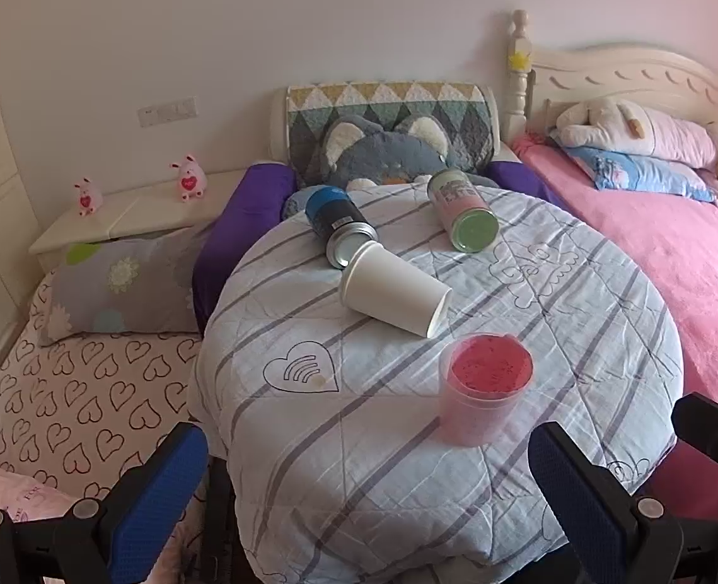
Looking at the striped cloth at (374, 467) and the green-ended can at (463, 208), the one further back is the green-ended can.
The straight-line distance between the grey plush toy at (374, 151) and the heart-print bed at (78, 397) is 107.0 cm.
The distance between the lens and the pink plastic cup at (483, 391) is 24.1 cm.
From the lens, the grey plush toy at (374, 151) is about 105.0 cm away.
Measured in 3D, the distance from the striped cloth at (374, 467) to the white paper cup at (396, 294) is 15.2 cm.
